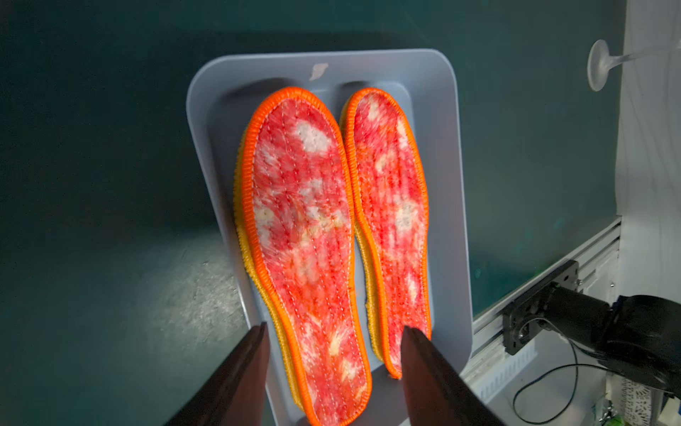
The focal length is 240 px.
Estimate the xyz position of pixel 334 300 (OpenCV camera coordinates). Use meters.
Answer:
(-0.002, 0.064, 0.175)

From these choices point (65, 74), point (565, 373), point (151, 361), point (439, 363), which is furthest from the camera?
point (565, 373)

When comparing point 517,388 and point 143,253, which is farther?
point 517,388

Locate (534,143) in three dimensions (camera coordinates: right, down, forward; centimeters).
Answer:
(26.3, -7.8, 31.6)

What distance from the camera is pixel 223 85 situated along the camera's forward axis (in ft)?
0.449

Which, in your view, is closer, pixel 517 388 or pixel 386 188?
pixel 386 188

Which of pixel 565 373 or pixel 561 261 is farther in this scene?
pixel 565 373

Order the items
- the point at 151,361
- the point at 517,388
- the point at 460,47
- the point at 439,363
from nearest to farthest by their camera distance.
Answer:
the point at 439,363 < the point at 151,361 < the point at 460,47 < the point at 517,388

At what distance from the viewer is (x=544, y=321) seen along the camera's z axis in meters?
0.350

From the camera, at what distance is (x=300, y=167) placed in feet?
0.489

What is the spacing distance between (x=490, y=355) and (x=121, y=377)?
0.395 metres

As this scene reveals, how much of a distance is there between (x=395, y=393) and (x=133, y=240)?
0.236 metres

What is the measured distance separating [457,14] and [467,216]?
0.628 feet

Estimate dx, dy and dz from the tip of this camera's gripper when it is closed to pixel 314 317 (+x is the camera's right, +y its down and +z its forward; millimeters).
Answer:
(-16, 23, 74)

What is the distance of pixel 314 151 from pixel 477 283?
0.877 feet

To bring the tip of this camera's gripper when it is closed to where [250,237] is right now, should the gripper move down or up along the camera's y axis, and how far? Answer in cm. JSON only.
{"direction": "up", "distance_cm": 3.3}

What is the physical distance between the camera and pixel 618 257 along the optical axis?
0.503 metres

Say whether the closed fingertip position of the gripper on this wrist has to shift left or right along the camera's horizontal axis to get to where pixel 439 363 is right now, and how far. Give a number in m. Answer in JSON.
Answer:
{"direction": "right", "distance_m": 0.031}

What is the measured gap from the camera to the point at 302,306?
162 millimetres

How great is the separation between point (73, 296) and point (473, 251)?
0.344 meters

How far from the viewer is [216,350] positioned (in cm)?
16.8

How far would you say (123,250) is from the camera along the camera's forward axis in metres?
0.138

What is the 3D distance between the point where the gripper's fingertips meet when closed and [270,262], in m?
0.066

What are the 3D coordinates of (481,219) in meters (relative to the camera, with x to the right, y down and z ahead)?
(0.172, 0.015, 0.284)

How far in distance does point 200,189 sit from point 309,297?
0.321ft

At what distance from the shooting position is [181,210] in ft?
0.489

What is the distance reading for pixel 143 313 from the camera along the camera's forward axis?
0.146 meters
